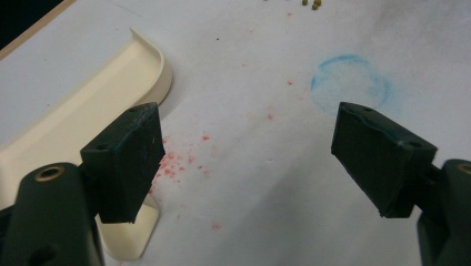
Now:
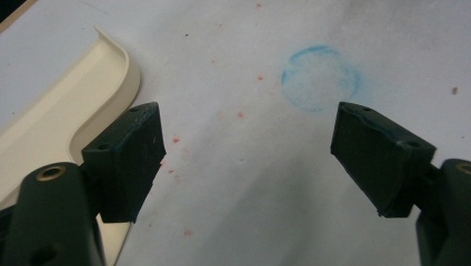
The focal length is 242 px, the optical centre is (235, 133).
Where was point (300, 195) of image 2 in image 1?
[328, 196]
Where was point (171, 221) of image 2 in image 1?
[199, 214]
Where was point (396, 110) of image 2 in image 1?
[426, 119]
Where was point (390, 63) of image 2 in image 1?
[420, 74]
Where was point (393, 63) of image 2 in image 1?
[424, 75]
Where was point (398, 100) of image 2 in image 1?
[428, 110]
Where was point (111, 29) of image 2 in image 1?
[144, 30]
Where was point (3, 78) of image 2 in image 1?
[41, 72]
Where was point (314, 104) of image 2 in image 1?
hidden
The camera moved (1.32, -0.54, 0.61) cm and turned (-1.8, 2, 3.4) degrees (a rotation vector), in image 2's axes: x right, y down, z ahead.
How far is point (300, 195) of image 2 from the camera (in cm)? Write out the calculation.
In image 1: (328, 196)
Lens distortion: small
Without the rotation = (328, 196) rotated by (1.8, -2, -3.4) degrees = (321, 182)
Parallax in x = 321 − 300 = 21 px
Pixels from centre = 321 − 235 = 86 px
Depth = (focal length × move right − pixels from centre × move ahead) / parallax = (242 × 1.32 − 86 × 0.61) / 21 = (319.44 − 52.46) / 21 = 266.98 / 21 = 12.7 cm
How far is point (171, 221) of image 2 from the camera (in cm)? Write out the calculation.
In image 1: (199, 214)
Lens distortion: small
Without the rotation = (199, 214) rotated by (1.8, -2, -3.4) degrees = (195, 208)
Parallax in x = 195 − 171 = 24 px
Pixels from centre = 195 − 235 = -40 px
Depth = (focal length × move right − pixels from centre × move ahead) / parallax = (242 × 1.32 − (-40) × 0.61) / 24 = (319.44 − (-24.4)) / 24 = 343.84 / 24 = 14.3 cm
